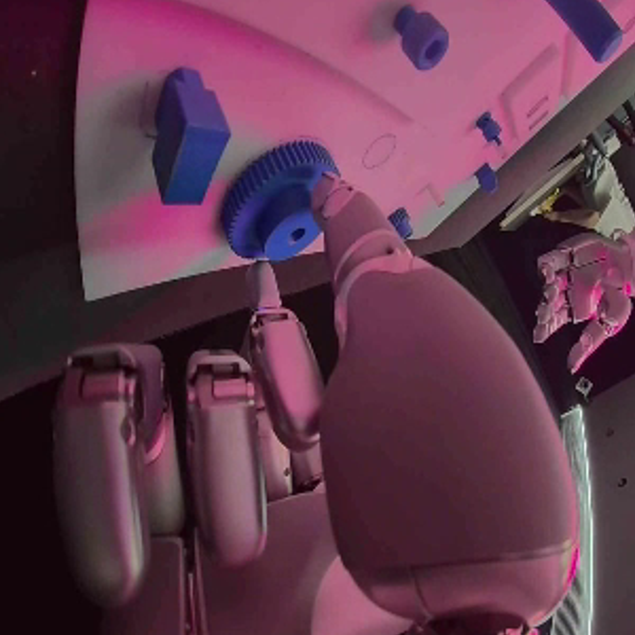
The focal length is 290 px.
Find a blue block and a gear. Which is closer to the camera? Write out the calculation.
Blue block: at (187, 134), depth: about 5.6 cm
Gear: at (278, 202), depth: about 11.8 cm
Compare the depths: 5.6 < 11.8
Closer: blue block
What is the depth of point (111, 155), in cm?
6.8
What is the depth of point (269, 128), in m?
0.099
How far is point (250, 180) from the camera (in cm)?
10.8
